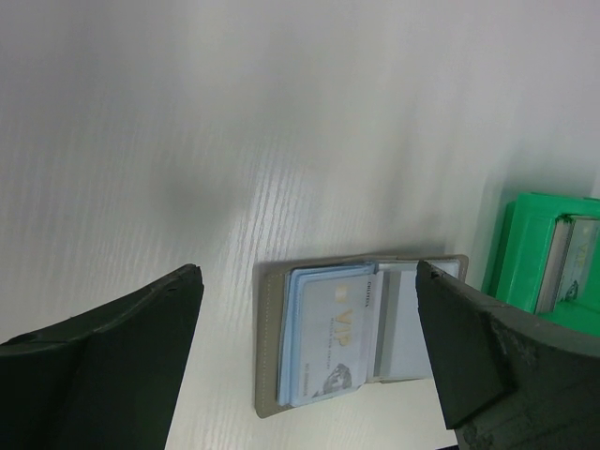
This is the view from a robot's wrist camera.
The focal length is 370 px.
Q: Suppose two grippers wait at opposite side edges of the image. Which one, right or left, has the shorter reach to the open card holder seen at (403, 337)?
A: Right.
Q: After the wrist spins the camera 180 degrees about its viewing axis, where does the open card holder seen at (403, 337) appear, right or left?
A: Left.
